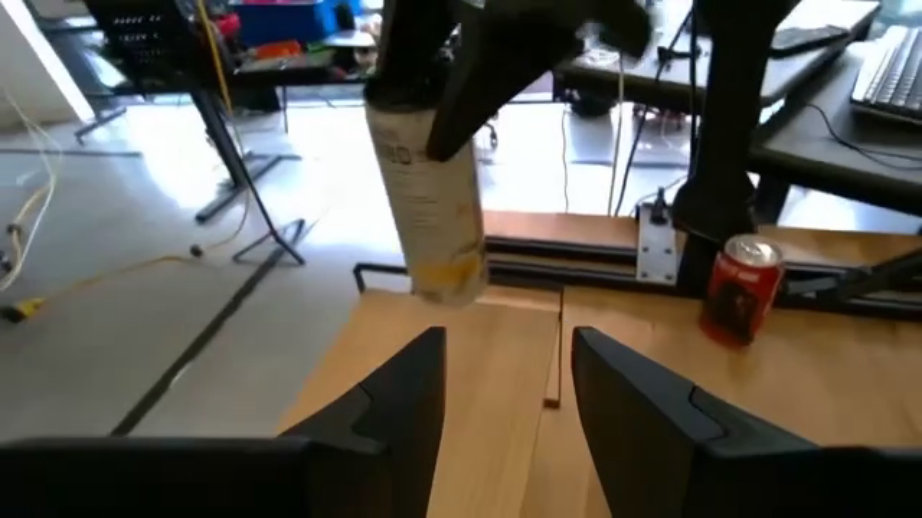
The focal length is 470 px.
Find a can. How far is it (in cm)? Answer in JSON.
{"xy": [746, 274], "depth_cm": 47.4}
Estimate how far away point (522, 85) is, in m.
0.22
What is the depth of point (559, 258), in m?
0.69
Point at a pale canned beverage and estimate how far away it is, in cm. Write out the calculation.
Pixel: (434, 193)
Endpoints: (392, 211), (477, 187)
Size in pixels = sqrt((477 - 392)**2 + (211 - 187)**2) = 88 px
Physical size ~ 5.2 cm
Depth = focal length * physical size / size in pixels = 470 * 5.2 / 88 = 27.8 cm
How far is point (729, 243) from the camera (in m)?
0.50
